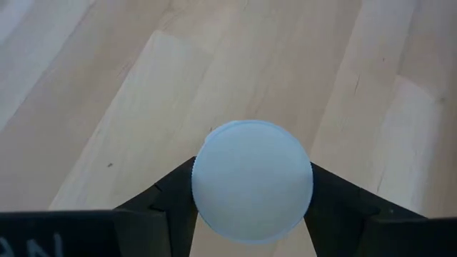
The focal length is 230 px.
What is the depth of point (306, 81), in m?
0.192
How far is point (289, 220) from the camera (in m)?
0.090
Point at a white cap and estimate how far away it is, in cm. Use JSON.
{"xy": [253, 172], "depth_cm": 9.3}
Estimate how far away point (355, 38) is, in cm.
20.9
